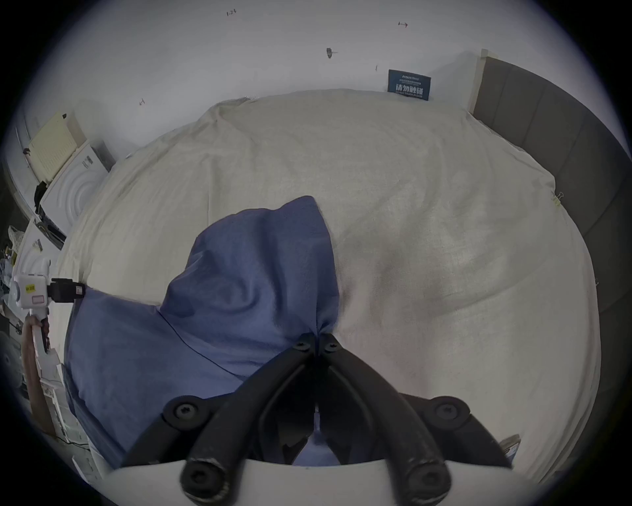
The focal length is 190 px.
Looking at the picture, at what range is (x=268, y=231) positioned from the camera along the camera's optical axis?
6.80 inches

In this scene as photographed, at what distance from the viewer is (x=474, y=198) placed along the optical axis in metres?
0.184

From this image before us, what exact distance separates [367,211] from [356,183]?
0.049 meters

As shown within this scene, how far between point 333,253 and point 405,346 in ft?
0.341

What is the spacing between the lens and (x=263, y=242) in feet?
0.529

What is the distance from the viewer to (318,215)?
7.58 inches

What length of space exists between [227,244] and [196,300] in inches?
2.39

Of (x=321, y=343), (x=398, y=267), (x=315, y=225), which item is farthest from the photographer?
(x=315, y=225)

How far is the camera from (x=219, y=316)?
0.139 metres

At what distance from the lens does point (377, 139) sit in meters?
0.278

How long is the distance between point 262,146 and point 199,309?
0.962ft

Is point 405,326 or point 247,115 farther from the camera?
point 247,115

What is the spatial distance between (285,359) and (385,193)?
20.2 cm

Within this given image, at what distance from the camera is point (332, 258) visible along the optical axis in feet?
0.531

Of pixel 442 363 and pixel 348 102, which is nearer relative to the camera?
pixel 442 363

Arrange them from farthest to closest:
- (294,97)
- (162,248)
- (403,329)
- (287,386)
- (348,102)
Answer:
(294,97) > (348,102) > (162,248) > (403,329) > (287,386)

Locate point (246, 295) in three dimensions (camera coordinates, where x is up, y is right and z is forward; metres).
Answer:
(-0.035, -0.057, 0.143)

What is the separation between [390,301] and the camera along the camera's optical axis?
0.479 ft

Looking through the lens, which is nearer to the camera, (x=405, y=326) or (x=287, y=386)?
(x=287, y=386)

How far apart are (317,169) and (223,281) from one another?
7.45 inches

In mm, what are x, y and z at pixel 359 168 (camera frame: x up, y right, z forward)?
(117, 60, 237)

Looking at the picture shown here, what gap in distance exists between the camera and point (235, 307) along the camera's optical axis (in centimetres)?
14.0

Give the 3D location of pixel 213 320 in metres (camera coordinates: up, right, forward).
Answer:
(-0.057, -0.088, 0.138)
